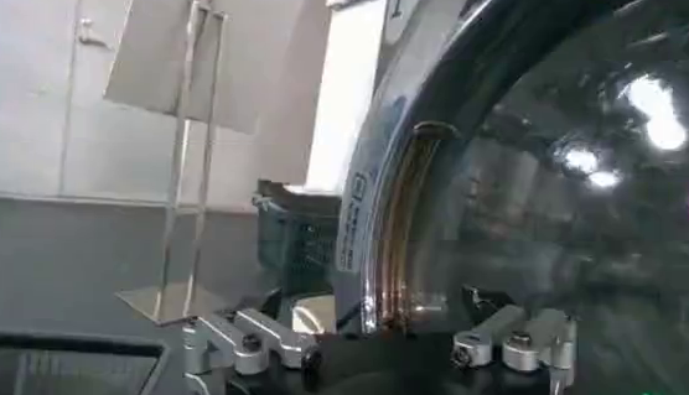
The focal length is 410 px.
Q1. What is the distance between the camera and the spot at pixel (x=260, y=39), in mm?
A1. The depth is 935 millimetres.

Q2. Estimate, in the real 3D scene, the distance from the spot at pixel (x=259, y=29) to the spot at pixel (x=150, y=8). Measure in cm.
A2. Roughly 22.1 centimetres in a straight line.

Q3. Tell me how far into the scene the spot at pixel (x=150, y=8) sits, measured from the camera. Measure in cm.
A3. I'd estimate 81.8 centimetres.

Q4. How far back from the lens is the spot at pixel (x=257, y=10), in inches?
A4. 35.7 inches, roughly.

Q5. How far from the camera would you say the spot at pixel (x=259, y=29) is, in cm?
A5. Somewhere near 92.5 centimetres.

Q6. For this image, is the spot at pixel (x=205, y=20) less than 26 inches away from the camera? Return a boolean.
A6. false

